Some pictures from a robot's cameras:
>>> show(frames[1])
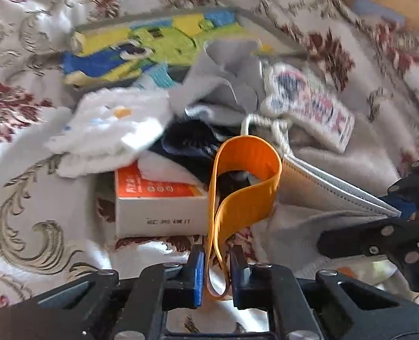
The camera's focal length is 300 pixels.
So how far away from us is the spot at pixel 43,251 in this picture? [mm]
around 198 mm
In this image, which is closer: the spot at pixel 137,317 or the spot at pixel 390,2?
the spot at pixel 137,317
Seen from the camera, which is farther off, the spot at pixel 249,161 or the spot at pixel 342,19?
the spot at pixel 342,19
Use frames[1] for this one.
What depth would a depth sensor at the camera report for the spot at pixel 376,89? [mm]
around 363 mm
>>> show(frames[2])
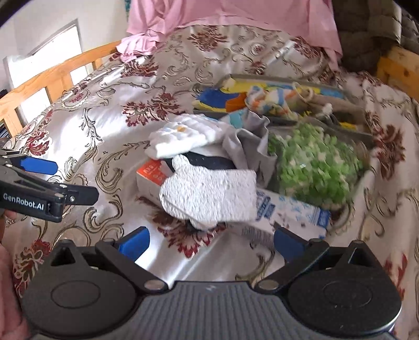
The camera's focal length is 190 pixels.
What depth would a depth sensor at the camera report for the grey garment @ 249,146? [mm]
around 238 mm
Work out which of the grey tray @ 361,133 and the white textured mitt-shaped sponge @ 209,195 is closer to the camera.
the white textured mitt-shaped sponge
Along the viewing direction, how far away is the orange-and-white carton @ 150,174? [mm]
around 224 mm
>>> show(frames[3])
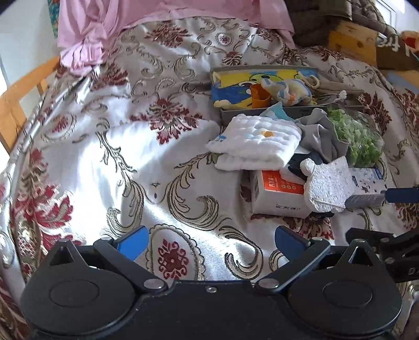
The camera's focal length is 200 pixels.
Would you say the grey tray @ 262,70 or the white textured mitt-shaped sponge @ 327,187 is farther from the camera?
the grey tray
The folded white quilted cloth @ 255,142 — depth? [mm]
around 234 mm
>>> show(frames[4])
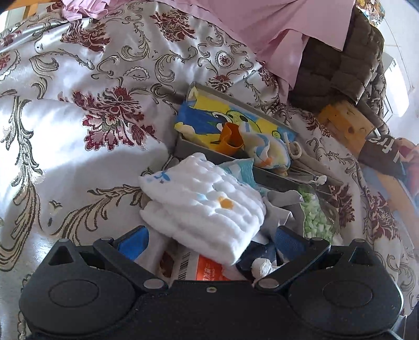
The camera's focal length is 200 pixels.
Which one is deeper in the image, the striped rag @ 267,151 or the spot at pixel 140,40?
the spot at pixel 140,40
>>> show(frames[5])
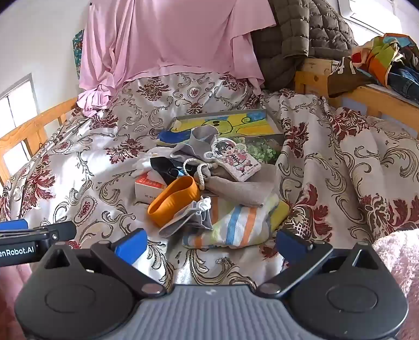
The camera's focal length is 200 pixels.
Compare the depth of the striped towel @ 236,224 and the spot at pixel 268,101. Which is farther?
the spot at pixel 268,101
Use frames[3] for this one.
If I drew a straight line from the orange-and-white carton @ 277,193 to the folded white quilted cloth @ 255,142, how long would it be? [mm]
around 69 mm
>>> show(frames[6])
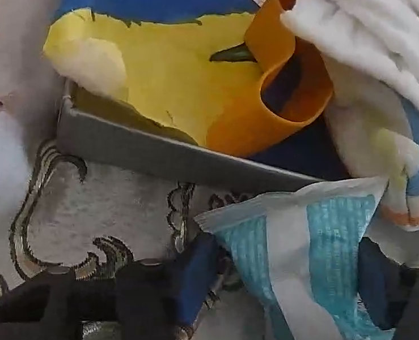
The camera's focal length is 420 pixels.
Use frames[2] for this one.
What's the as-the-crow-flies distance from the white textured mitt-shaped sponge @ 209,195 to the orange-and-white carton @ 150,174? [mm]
around 80 mm
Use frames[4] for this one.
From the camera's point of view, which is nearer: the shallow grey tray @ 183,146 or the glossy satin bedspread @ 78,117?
the glossy satin bedspread
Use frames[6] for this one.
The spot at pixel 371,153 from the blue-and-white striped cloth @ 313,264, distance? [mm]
around 50 mm
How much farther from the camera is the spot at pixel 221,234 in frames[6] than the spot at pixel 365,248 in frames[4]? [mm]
70 mm
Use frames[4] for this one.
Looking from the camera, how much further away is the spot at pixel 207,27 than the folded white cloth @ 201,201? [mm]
around 340 mm
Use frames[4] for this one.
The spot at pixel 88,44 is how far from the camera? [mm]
around 300 mm
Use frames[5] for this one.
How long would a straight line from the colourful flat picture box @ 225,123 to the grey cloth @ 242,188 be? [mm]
around 443 mm
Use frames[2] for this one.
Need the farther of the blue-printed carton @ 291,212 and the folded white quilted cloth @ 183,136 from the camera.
the folded white quilted cloth
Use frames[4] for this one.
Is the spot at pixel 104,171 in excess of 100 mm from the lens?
yes
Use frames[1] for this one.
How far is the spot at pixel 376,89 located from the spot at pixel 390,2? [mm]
around 315 mm
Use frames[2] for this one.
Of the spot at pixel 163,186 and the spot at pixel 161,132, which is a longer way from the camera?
the spot at pixel 161,132
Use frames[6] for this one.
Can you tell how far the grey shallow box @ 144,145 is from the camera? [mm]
around 144 mm
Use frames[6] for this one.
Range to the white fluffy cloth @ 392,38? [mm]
around 146 mm
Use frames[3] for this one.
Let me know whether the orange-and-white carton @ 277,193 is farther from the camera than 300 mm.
no
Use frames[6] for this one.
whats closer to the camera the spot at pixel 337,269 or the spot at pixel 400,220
the spot at pixel 337,269
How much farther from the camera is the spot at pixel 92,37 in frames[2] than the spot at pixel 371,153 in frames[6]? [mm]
792 mm
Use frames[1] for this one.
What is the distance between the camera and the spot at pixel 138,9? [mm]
around 559 mm
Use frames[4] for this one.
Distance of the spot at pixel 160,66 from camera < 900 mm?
yes
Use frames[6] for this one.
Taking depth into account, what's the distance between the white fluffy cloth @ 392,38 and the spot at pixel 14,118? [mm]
around 143 mm
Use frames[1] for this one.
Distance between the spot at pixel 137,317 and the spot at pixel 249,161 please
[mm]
around 128 mm
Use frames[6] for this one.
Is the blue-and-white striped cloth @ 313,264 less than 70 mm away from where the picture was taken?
no
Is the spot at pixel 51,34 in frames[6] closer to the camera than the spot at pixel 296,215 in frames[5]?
yes
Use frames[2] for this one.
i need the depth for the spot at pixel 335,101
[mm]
around 261 mm
